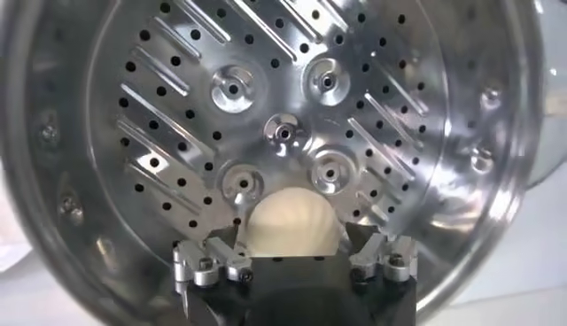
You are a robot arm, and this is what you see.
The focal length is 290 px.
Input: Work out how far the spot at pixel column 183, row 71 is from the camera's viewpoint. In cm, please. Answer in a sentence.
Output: The estimated depth of the spot at pixel column 183, row 71 from the camera is 20.6 cm.
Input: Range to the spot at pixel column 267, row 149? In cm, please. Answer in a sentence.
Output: The range from the camera to the spot at pixel column 267, row 149 is 23.4 cm.
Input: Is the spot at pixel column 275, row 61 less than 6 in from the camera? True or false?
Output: False.
